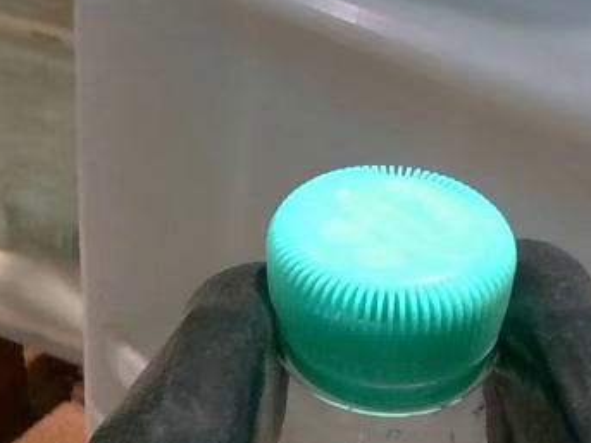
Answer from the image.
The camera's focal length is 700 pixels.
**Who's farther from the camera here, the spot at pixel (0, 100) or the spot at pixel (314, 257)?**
the spot at pixel (0, 100)

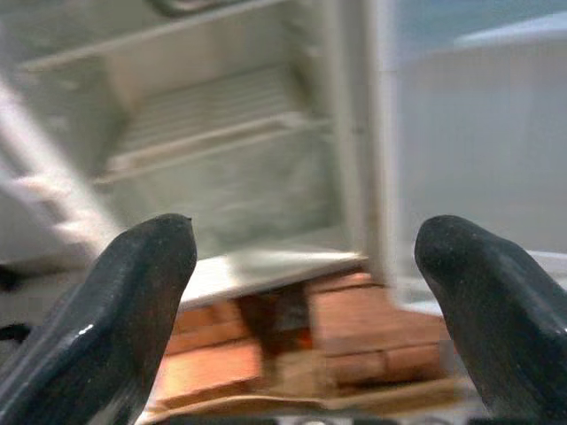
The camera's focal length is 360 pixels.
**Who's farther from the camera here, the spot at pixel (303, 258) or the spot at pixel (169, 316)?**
the spot at pixel (303, 258)

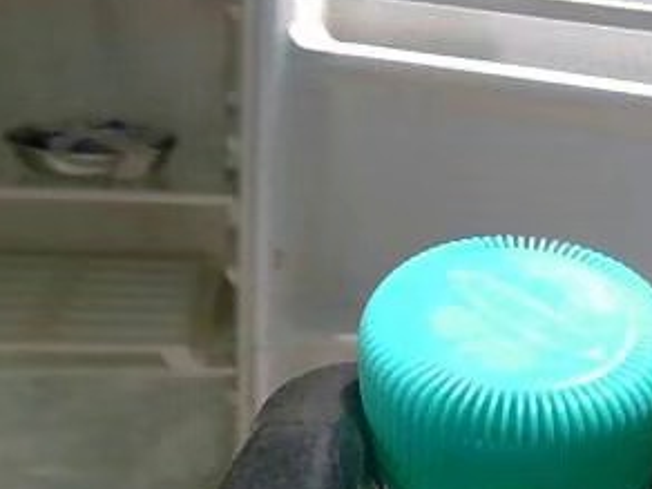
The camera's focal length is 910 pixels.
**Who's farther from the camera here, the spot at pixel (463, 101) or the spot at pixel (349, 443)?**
the spot at pixel (463, 101)

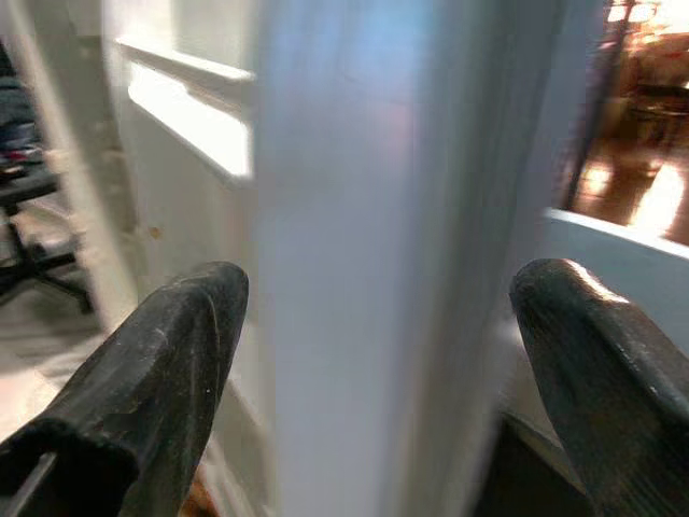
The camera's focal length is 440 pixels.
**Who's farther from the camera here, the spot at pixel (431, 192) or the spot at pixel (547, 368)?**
the spot at pixel (431, 192)

